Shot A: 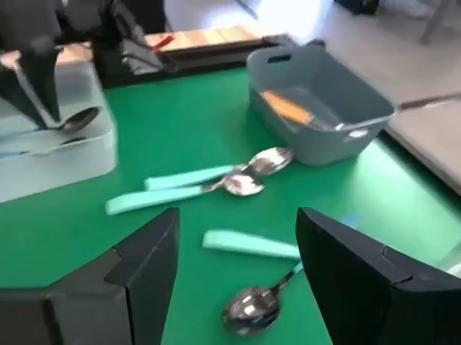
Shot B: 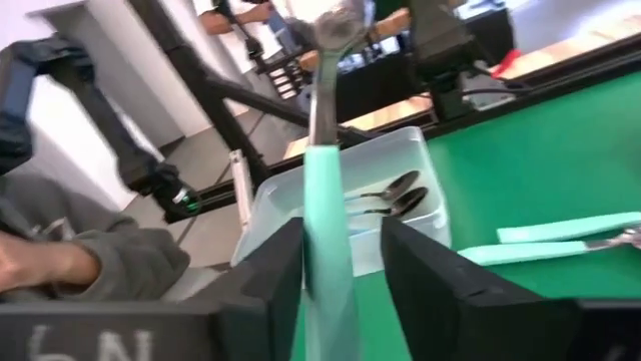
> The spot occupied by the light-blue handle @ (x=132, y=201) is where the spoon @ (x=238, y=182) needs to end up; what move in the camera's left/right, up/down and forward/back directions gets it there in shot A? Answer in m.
left 0.12 m, down 0.02 m and back 0.04 m
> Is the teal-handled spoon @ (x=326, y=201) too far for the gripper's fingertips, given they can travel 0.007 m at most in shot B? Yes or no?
yes
